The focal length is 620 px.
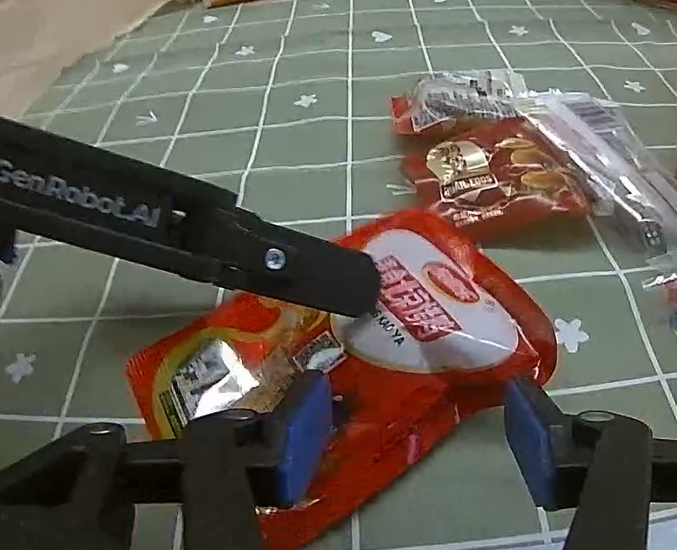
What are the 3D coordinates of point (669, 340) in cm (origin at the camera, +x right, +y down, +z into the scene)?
(11.7, 2.5, 20.2)

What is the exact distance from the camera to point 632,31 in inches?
16.94

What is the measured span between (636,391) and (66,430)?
0.19 metres

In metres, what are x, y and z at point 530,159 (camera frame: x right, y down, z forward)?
(0.086, -0.052, 0.270)

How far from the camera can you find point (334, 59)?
41.7 centimetres

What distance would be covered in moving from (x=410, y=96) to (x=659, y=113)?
148 millimetres

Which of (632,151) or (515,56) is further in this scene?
(515,56)

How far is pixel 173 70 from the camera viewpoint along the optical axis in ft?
1.41

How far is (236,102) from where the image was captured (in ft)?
1.22

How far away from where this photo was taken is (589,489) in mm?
71

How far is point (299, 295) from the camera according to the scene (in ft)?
0.49

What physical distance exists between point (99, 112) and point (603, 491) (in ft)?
1.30

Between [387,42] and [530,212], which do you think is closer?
[530,212]

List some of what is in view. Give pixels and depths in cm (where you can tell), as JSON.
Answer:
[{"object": "tablecloth", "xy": [256, 91], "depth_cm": 38.3}, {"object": "red packet", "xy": [407, 335], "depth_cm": 16.7}, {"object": "clear pack", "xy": [626, 167]}]

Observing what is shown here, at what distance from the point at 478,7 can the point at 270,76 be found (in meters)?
0.21

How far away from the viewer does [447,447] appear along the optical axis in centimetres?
18.3

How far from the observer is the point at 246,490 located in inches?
2.92

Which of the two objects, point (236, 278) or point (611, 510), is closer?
point (611, 510)
